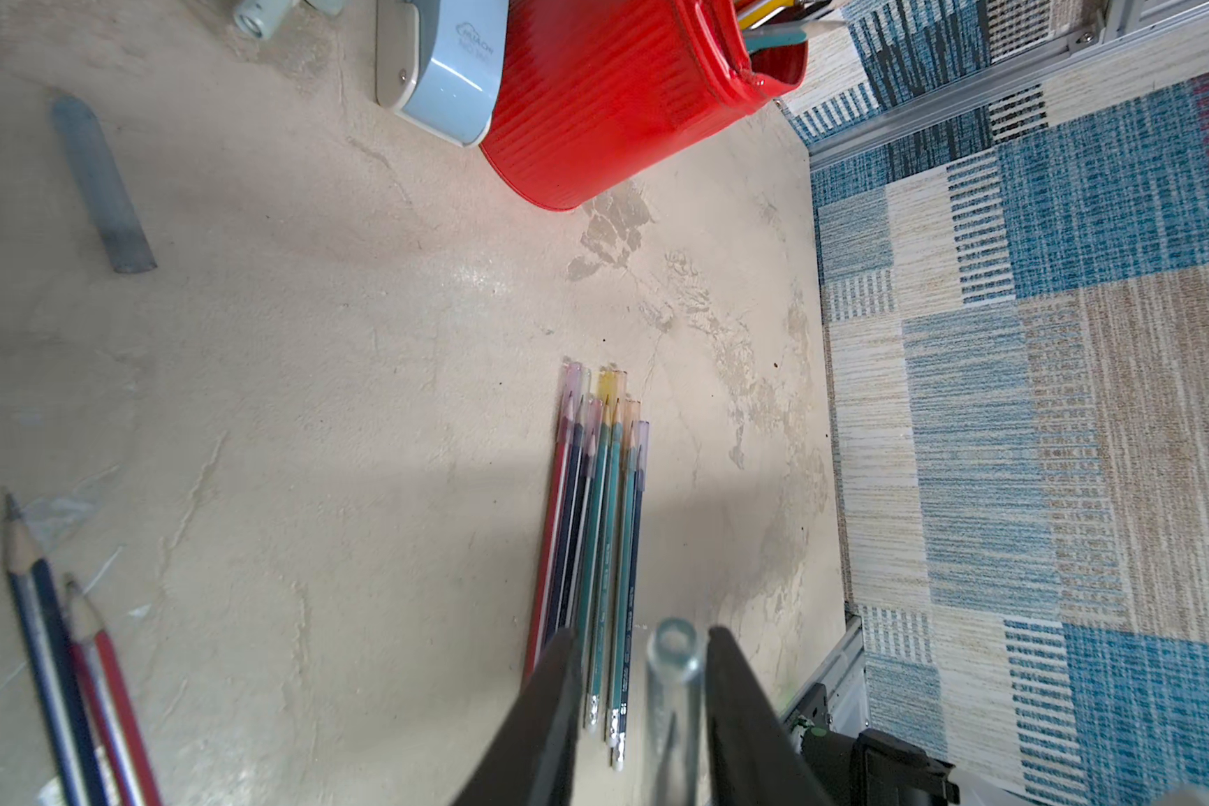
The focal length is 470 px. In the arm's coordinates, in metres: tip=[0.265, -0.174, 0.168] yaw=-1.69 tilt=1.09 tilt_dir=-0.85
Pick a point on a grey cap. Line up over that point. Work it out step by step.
Grey cap: at (101, 184)
Spot straight below the gripper: (350, 587)
Error right in the image ≈ -0.087 m
Error up in the image ≈ 0.114 m
Image right, in the arm's axes = (cos(yaw), sin(yaw)) = (cos(-1.69), sin(-1.69)) = (-0.119, -0.993)
Image up, in the arm's axes = (-sin(yaw), cos(yaw)) = (0.993, -0.119)
Move = error right * image right + error up * image up = -0.087 * (-0.119, -0.993) + 0.114 * (0.993, -0.119) = (0.124, 0.073) m
Goal = tip + move = (0.265, -0.174) + (0.124, 0.073) = (0.389, -0.101) m
Distance to move = sqrt(0.124^2 + 0.073^2) = 0.144 m
Lined up to begin with (within 0.02 m)? 0.144 >= 0.02, so no
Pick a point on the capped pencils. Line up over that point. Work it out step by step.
Capped pencils: at (595, 525)
Spot straight below the gripper: (350, 587)
Error right in the image ≈ 0.129 m
Error up in the image ≈ 0.021 m
Image right, in the arm's axes = (cos(yaw), sin(yaw)) = (cos(-1.69), sin(-1.69)) = (-0.119, -0.993)
Image up, in the arm's axes = (-sin(yaw), cos(yaw)) = (0.993, -0.119)
Move = error right * image right + error up * image up = 0.129 * (-0.119, -0.993) + 0.021 * (0.993, -0.119) = (0.006, -0.131) m
Goal = tip + move = (0.265, -0.174) + (0.006, -0.131) = (0.271, -0.305) m
Distance to move = sqrt(0.006^2 + (-0.131)^2) = 0.131 m
Lined up to begin with (within 0.02 m)? 0.131 >= 0.02, so no
